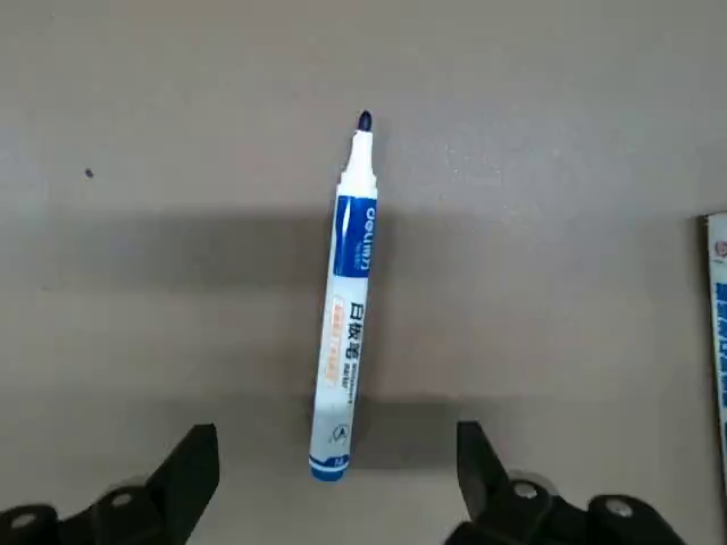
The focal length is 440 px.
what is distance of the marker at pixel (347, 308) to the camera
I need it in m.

The depth is 0.158 m.

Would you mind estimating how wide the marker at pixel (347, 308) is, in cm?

Around 1.5 cm, I'd say.

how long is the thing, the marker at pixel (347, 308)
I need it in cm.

It measures roughly 13.7 cm.

